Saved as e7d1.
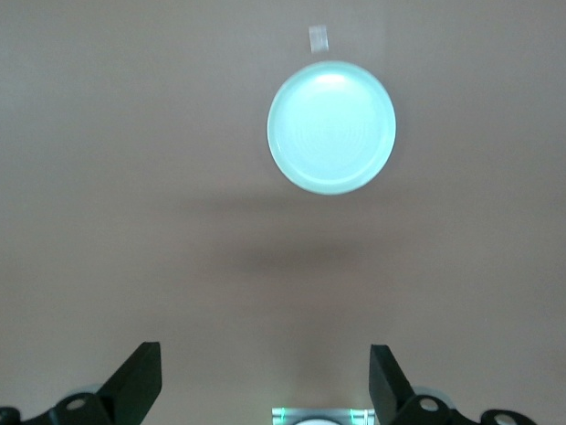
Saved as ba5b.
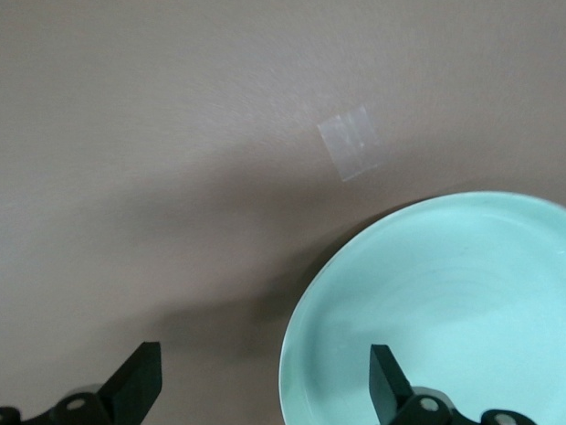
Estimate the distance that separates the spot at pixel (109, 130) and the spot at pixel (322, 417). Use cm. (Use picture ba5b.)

17.8 centimeters

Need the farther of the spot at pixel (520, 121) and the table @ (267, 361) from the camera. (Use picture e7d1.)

the table @ (267, 361)

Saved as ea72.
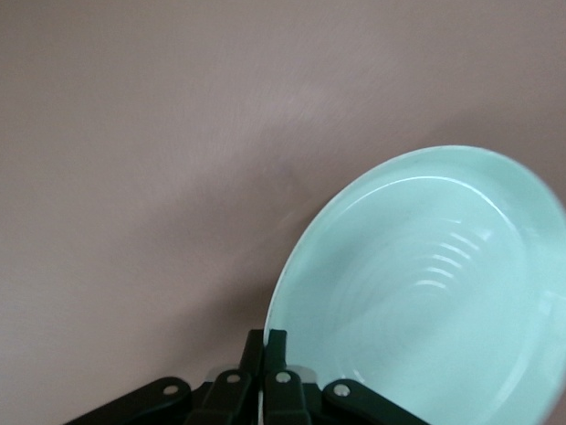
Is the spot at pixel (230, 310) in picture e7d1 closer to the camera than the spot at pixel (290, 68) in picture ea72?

no

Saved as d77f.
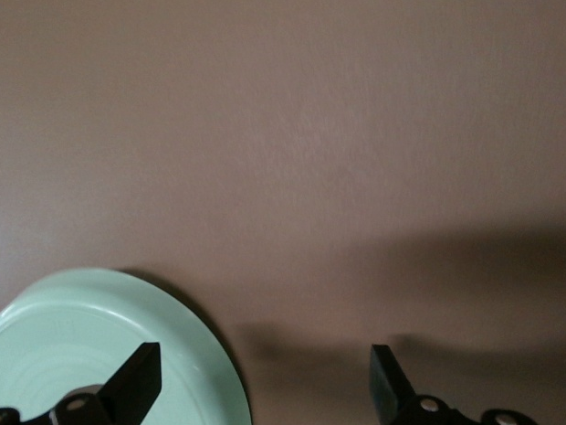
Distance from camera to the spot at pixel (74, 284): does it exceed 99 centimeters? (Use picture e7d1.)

no

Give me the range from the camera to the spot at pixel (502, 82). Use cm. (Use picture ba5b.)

16.0 centimeters

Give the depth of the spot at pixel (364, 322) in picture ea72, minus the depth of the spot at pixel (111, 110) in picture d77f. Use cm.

-2.9 centimeters

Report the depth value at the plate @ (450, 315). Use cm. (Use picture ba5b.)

17.5 centimeters

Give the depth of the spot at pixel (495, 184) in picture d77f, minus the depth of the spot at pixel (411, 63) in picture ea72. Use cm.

-4.0 centimeters

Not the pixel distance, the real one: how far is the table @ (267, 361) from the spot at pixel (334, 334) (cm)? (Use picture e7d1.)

12.9 centimeters

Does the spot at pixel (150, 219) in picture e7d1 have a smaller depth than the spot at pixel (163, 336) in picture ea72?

no

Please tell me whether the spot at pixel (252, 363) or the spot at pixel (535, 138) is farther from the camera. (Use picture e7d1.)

the spot at pixel (252, 363)

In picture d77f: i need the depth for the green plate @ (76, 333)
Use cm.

20.3 centimeters

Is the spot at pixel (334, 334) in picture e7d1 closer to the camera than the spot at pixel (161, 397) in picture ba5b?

no

